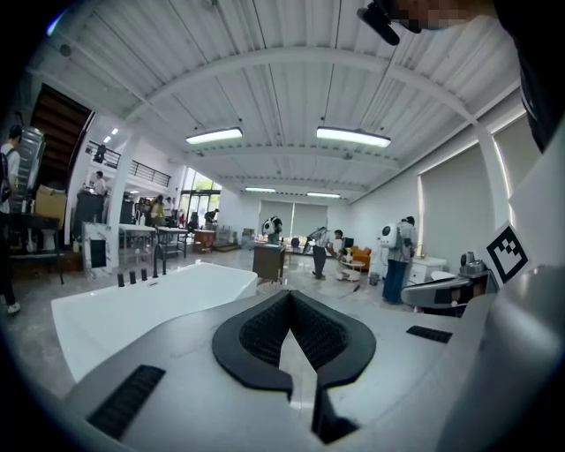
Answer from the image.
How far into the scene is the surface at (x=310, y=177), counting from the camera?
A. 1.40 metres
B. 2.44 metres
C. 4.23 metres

C

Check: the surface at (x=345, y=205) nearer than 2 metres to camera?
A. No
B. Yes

A

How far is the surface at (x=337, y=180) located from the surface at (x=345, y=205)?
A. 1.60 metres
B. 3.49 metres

A

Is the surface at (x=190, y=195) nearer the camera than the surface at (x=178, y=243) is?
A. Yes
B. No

B

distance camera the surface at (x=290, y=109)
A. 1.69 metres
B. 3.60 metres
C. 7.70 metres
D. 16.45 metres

A

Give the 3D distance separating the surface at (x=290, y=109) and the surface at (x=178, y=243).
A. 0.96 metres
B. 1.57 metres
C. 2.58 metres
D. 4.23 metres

D

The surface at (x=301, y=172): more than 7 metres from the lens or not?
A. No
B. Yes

A

